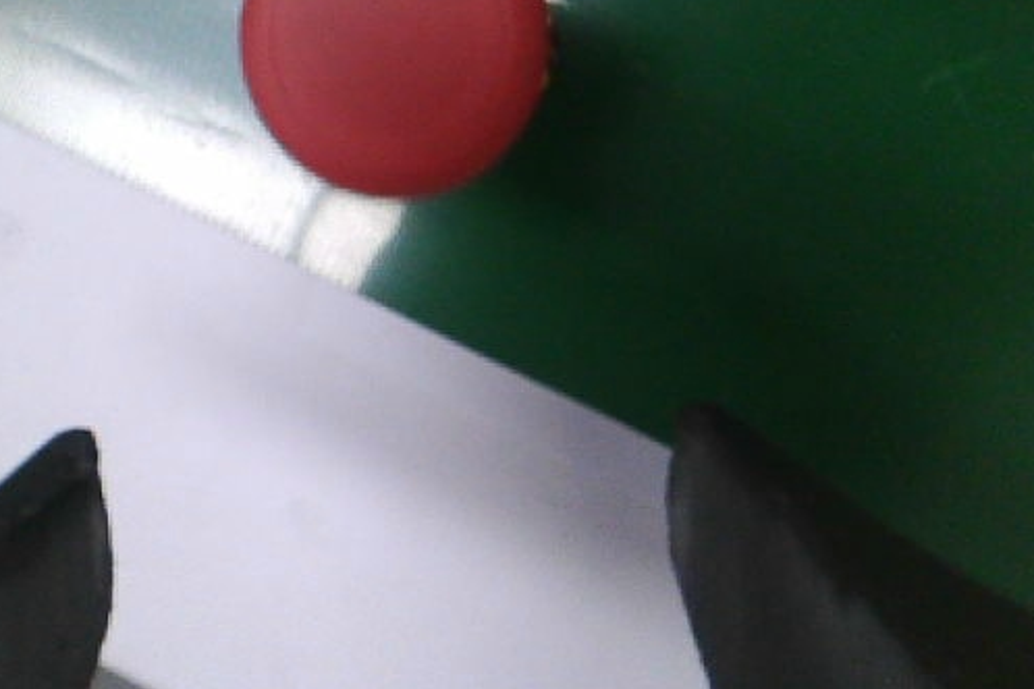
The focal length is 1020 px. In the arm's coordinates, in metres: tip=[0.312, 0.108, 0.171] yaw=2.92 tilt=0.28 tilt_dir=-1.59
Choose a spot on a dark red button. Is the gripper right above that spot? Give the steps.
Dark red button: pixel (395, 34)
Where the gripper would land: (424, 340)
Gap right in the image ≈ 0.001 m
Gap up in the image ≈ 0.051 m
Image right, in the arm's axes = (cos(yaw), sin(yaw)) = (cos(2.92), sin(2.92)) = (-0.976, 0.220)
Image up, in the arm's axes = (-sin(yaw), cos(yaw)) = (-0.220, -0.976)
Move = gap right × image right + gap up × image up = 0.001 × (-0.976, 0.220) + 0.051 × (-0.220, -0.976) = (-0.012, -0.050) m
Target = tip + move = (0.312, 0.108) + (-0.012, -0.050) = (0.300, 0.058) m
Distance to move = √((-0.012)² + (-0.050)²) = 0.051 m
Lined up (within 0.02 m)? 0.051 ≥ 0.02, so no
